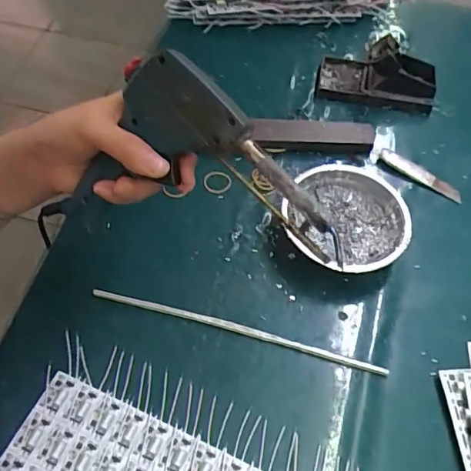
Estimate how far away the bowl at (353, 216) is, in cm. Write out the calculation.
Edge pixels: (281, 211), (409, 211)
Physical size ≈ 13.6 cm
Size in the image = 409 - 281 = 128 px
Focal length ≈ 490 px
Depth = focal length · physical size / size in the image = 490 · 13.6 / 128 = 52.1 cm
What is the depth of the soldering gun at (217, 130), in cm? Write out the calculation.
Edge pixels: (38, 227), (332, 227)
Physical size ≈ 20.1 cm
Size in the image = 332 - 38 = 294 px
Depth = focal length · physical size / size in the image = 490 · 20.1 / 294 = 33.5 cm
